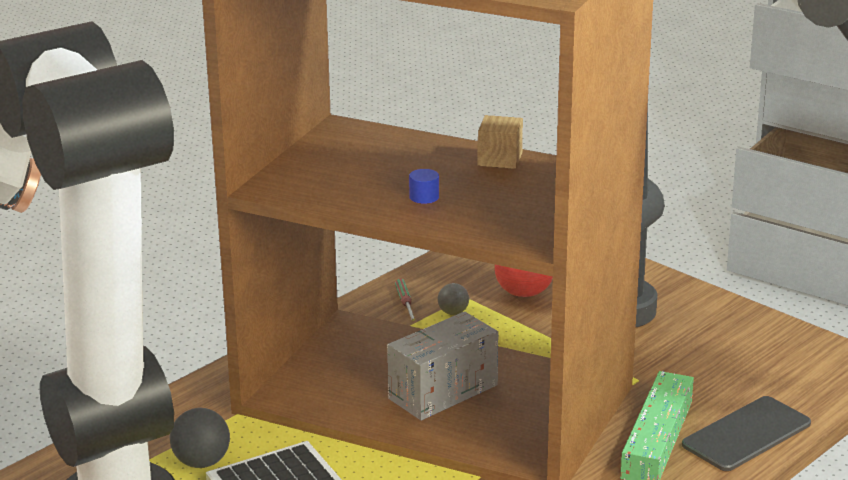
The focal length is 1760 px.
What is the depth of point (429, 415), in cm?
212.6
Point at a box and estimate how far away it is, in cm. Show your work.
Location: (442, 365)
Endpoints: (388, 389), (497, 342)
Size in the image = √((497 - 388)² + (389 - 342)²) = 119 px
Physical size ≈ 14.5 cm
Depth = focal length × physical size / size in the image = 1760 × 14.5 / 119 = 214.5 cm
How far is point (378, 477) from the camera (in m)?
2.041
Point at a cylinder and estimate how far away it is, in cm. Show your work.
Location: (424, 186)
Endpoints: (424, 169), (424, 203)
Size in the image = 203 - 169 = 34 px
Physical size ≈ 3.9 cm
Depth = focal length × physical size / size in the image = 1760 × 3.9 / 34 = 201.9 cm
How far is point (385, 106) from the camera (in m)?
4.837
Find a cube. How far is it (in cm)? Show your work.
Location: (500, 141)
Endpoints: (498, 166), (501, 116)
Size in the image = √((501 - 498)² + (166 - 116)²) = 50 px
Physical size ≈ 6.0 cm
Depth = focal length × physical size / size in the image = 1760 × 6.0 / 50 = 211.2 cm
